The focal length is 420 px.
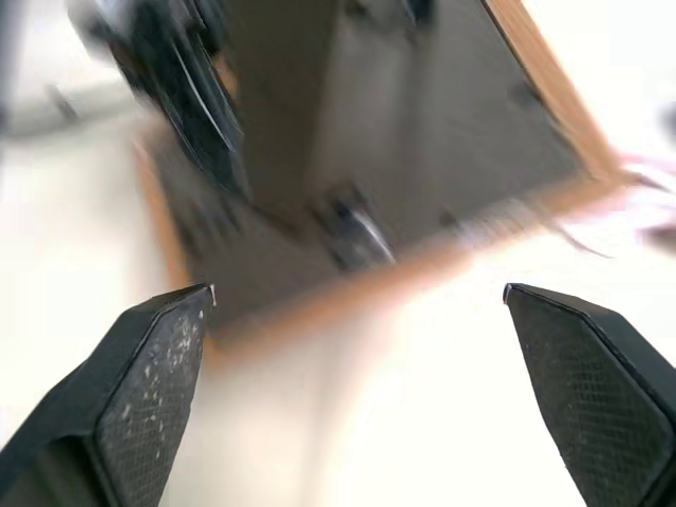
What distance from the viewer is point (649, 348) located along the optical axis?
0.067 m

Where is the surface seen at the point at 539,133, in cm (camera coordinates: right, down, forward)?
(7.5, -4.4, 15.0)

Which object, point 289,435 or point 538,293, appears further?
point 289,435

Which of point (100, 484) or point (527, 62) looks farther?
point (527, 62)

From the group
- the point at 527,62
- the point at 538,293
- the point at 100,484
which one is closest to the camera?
the point at 100,484

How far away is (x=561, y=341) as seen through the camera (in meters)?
0.080

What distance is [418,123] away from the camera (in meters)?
0.159

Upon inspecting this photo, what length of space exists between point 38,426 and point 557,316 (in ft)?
0.291

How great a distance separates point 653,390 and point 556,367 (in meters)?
0.023

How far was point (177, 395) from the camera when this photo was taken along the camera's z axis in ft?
0.260

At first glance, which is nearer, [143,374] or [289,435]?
[143,374]

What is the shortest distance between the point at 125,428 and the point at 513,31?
0.181 meters

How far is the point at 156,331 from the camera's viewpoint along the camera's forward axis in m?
0.072

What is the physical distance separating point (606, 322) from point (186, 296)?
80mm

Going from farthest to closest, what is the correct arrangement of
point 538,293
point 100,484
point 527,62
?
point 527,62 > point 538,293 > point 100,484

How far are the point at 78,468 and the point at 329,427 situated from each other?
0.162 m

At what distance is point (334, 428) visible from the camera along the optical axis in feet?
0.670

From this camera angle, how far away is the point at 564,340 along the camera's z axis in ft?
0.258

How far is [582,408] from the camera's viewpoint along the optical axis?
0.239 ft

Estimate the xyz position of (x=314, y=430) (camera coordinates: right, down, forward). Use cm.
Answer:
(-0.9, 8.6, 20.2)

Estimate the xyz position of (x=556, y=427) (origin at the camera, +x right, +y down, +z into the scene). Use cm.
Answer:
(4.4, 3.4, 8.1)

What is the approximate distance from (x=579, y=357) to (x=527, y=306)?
21 millimetres

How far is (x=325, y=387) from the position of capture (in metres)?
0.214
